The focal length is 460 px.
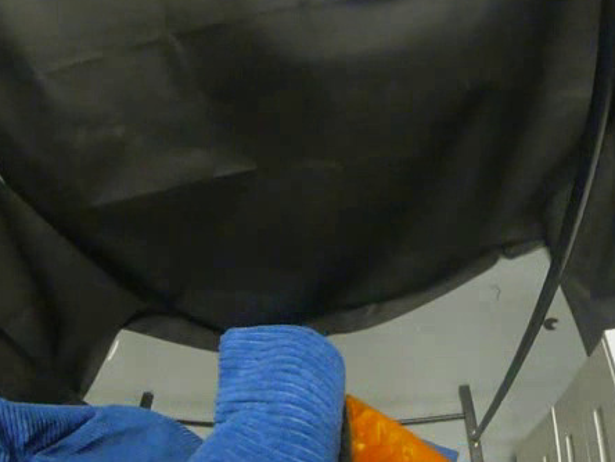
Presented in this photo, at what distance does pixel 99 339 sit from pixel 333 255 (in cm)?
77.9

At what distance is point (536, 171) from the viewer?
3.287 ft

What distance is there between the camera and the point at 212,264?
42.02 inches

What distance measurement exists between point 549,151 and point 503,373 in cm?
64.4

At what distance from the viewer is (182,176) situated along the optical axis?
92.3 cm

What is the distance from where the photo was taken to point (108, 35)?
29.48 inches

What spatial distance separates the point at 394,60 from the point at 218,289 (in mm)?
751

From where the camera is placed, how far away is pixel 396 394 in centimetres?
102.6

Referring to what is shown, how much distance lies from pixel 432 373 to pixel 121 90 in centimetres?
104.2

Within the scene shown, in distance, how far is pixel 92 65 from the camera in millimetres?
779

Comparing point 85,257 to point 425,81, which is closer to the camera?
point 425,81

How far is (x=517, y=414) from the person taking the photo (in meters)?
0.894

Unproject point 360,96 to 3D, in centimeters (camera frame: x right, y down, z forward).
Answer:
(10.5, -30.1, 83.8)

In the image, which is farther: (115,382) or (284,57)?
(115,382)

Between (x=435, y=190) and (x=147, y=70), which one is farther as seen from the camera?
(x=435, y=190)

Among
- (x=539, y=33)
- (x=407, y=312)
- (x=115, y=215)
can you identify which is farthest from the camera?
(x=407, y=312)

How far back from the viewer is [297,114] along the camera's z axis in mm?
854

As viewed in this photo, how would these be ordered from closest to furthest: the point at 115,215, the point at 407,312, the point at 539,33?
the point at 539,33 < the point at 115,215 < the point at 407,312

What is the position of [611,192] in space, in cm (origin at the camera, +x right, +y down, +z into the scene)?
(78.7, -10.0, 95.4)

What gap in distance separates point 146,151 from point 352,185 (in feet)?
1.496

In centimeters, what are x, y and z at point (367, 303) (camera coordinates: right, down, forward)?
(16.6, 22.9, 121.3)

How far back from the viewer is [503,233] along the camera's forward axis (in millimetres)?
1142

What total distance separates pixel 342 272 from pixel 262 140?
442mm
